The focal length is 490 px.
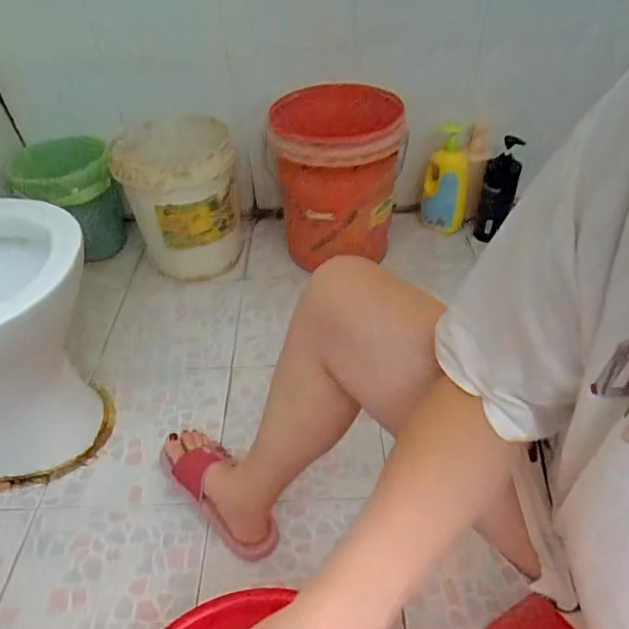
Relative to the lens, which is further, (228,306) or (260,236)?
(260,236)

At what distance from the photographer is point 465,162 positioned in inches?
49.85

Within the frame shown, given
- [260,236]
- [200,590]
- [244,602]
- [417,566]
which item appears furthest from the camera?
[260,236]

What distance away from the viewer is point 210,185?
1.06 meters

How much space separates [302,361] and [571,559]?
0.29 meters

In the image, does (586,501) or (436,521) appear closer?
(586,501)

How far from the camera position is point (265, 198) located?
1207 millimetres

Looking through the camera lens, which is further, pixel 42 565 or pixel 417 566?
pixel 42 565

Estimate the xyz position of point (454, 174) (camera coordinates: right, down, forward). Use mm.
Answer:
(348, -348, 1221)

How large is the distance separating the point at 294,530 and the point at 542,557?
1.336 feet

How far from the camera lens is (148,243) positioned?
3.852 feet

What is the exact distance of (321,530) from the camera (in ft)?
2.47

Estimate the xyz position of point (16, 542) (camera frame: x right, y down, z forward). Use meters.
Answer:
(-0.458, 0.350, 0.755)

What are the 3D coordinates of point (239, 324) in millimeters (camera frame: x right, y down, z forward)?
(-158, 21, 1035)

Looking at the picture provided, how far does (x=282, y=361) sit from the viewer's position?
54.6cm

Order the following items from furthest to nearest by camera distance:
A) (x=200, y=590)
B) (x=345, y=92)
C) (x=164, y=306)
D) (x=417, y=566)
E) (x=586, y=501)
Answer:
1. (x=164, y=306)
2. (x=345, y=92)
3. (x=200, y=590)
4. (x=417, y=566)
5. (x=586, y=501)

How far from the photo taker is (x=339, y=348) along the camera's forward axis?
1.689 ft

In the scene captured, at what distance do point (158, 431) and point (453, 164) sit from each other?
90.8 cm

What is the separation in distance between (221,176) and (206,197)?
0.09m

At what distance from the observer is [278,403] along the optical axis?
1.854 ft

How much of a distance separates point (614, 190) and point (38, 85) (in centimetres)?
107.4

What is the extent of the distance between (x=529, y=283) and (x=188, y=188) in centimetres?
90.4

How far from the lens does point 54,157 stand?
100.9cm
